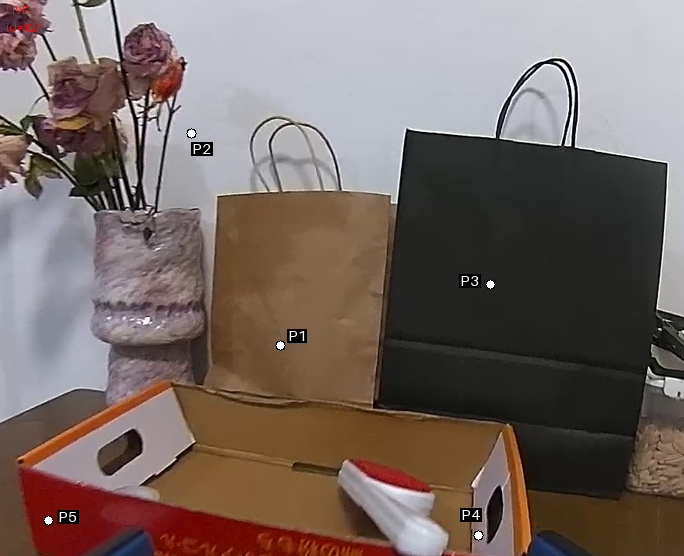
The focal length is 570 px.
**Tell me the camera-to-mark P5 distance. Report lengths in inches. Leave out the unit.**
12.6

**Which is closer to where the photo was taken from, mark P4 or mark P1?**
mark P4

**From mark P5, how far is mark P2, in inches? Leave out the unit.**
19.6

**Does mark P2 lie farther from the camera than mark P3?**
Yes.

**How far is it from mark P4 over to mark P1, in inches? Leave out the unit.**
11.6

